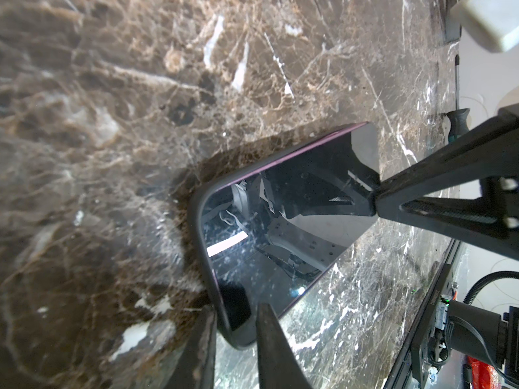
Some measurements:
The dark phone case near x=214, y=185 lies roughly 54 millimeters from the fingertips.
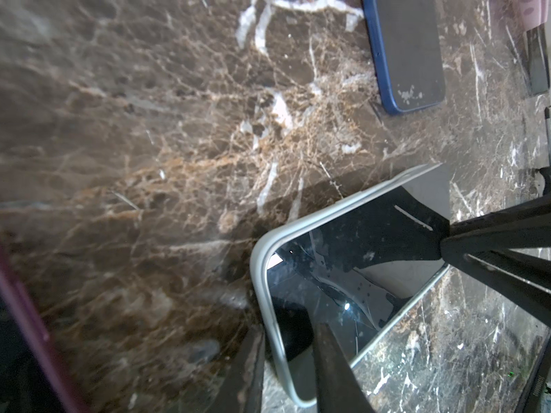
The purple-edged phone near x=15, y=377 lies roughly 77 millimeters from the fingertips.
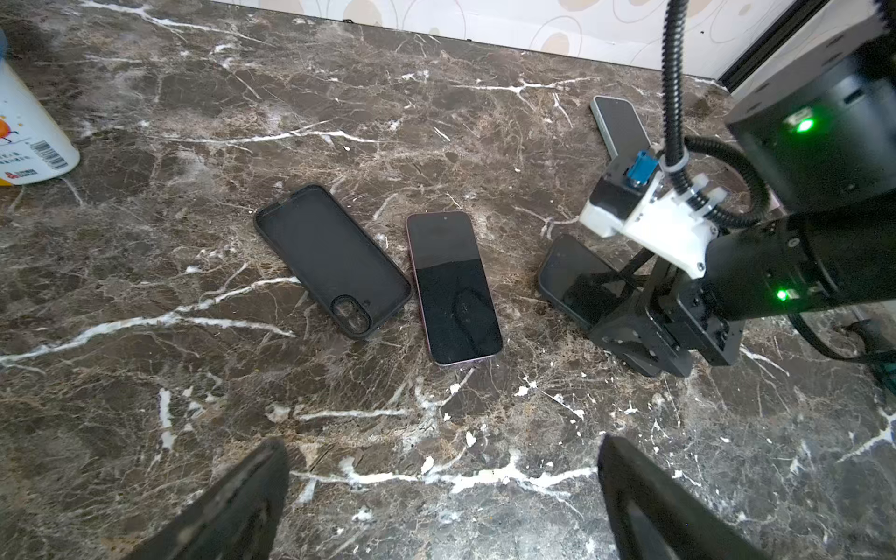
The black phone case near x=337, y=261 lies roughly 230 millimeters from the fingertips.
